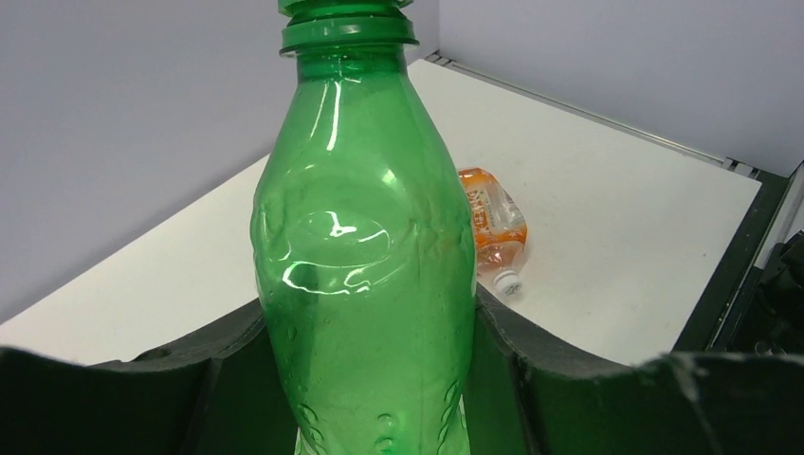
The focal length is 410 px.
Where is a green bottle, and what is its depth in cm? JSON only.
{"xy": [361, 223], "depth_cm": 8.4}
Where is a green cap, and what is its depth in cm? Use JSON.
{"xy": [330, 23], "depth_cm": 8.2}
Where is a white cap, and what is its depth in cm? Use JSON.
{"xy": [506, 282], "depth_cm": 49.9}
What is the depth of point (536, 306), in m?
0.524
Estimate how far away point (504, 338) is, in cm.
8.9
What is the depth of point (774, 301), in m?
0.473
